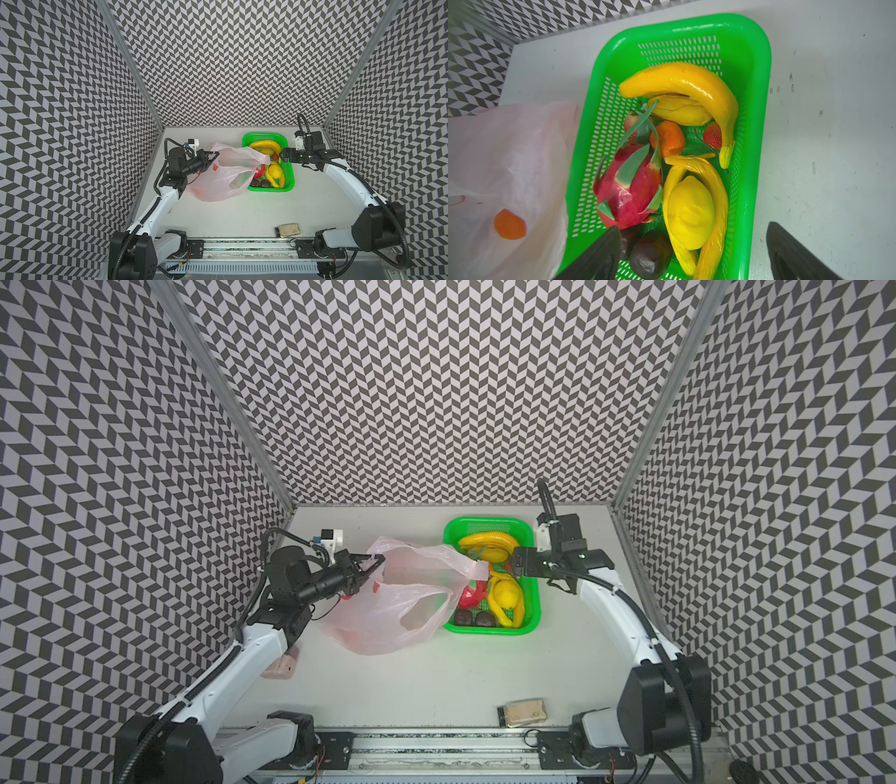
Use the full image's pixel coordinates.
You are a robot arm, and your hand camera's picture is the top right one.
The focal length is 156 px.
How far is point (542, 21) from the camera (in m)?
0.481
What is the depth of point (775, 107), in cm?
25.3
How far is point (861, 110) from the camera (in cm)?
21.7
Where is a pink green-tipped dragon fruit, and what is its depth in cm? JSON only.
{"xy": [629, 189], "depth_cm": 20.6}
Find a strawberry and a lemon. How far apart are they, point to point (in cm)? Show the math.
Strawberry: pixel (713, 135), depth ≈ 23.9 cm
Lemon: pixel (690, 201), depth ≈ 20.2 cm
Difference in the image plane ≈ 8.9 cm
Depth difference = 23.9 - 20.2 = 3.7 cm
Total distance = √(difference in the image plane² + depth difference²) = √(8.9² + 3.7²) = 9.6 cm
